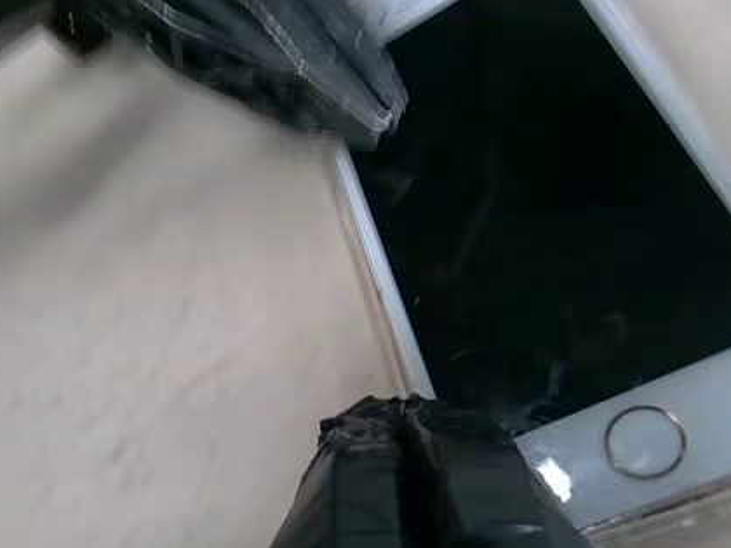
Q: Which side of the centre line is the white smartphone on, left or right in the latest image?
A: right
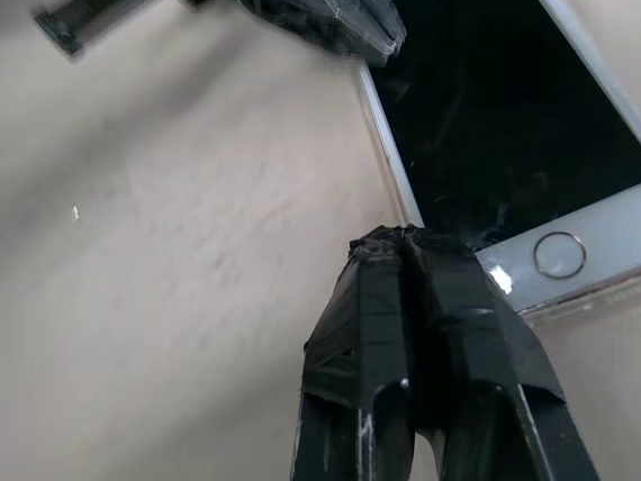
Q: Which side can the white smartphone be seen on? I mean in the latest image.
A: right
